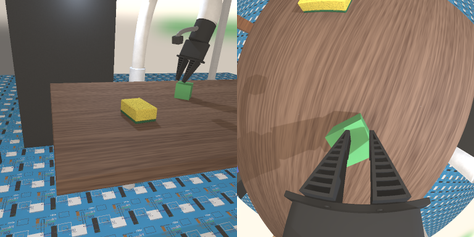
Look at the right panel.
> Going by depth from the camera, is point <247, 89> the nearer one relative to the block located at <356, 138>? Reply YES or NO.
NO
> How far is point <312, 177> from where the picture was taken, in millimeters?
70 mm
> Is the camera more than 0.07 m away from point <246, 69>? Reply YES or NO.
YES
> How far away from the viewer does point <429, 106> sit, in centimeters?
17.9 cm
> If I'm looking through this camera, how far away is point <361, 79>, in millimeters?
175 mm
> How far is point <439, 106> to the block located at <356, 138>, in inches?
6.9 in
